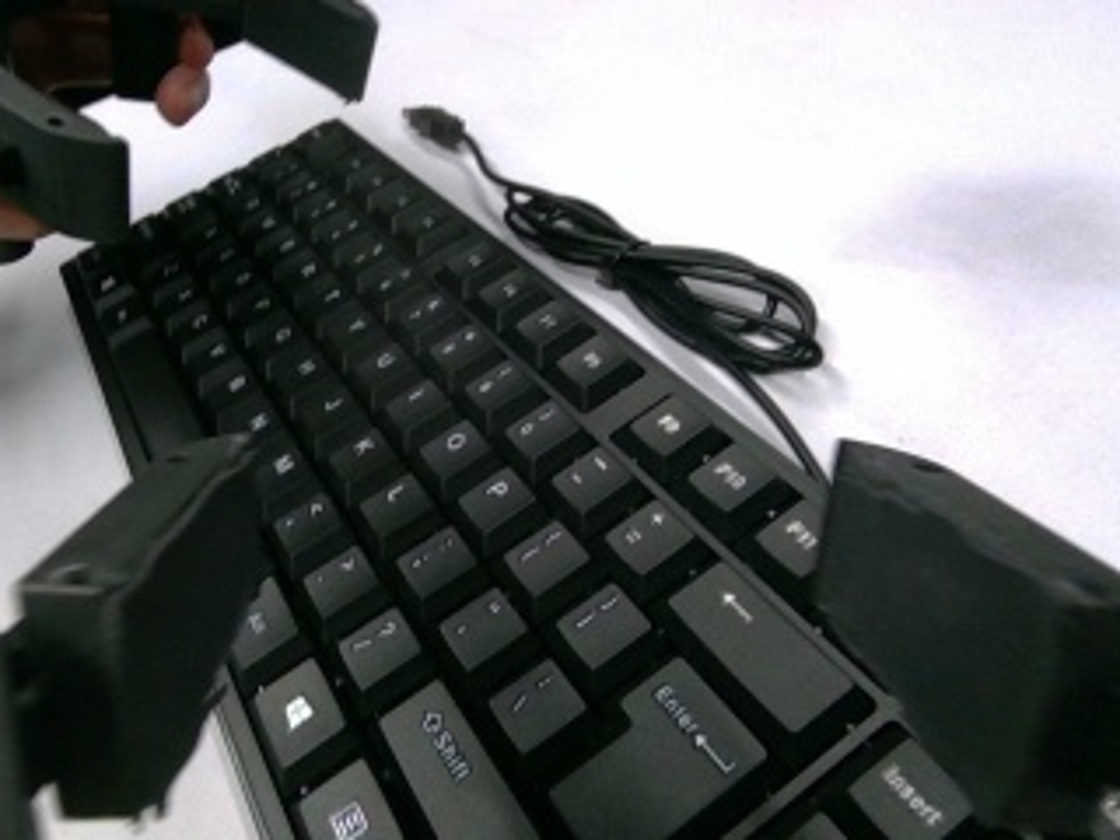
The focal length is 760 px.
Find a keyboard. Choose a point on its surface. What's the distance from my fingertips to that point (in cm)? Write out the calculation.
Where the fingertips would meet: pixel (521, 479), depth ≈ 11.2 cm
Keyboard: pixel (537, 663), depth ≈ 14.4 cm
Forward = object depth − fingertip depth = 14.4 − 11.2 = 3.2 cm
Right of the fingertips ≈ 0.6 cm
Down from the fingertips ≈ 3.7 cm
Distance = √(forward² + right² + down²) = √(3.2² + 0.6² + 3.7²) = 4.9 cm
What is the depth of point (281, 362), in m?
0.218
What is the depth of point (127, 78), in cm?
21.4
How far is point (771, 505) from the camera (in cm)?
15.3
